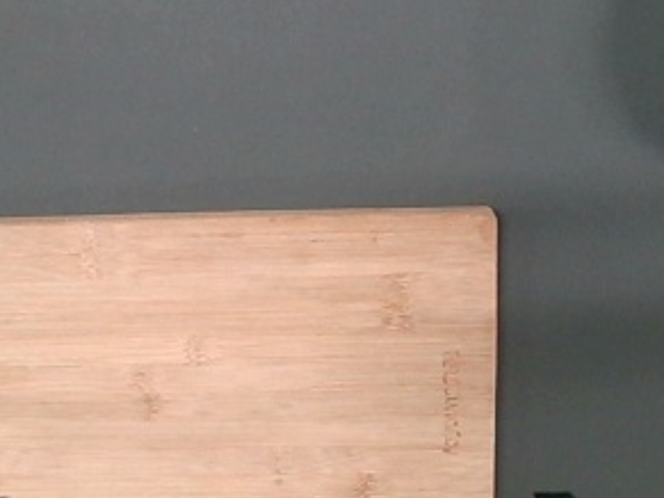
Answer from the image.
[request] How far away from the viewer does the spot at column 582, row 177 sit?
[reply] 51 cm
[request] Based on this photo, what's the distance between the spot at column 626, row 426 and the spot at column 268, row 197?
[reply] 26 cm
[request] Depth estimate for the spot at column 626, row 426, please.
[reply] 55 cm
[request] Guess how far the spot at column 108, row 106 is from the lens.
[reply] 51 cm
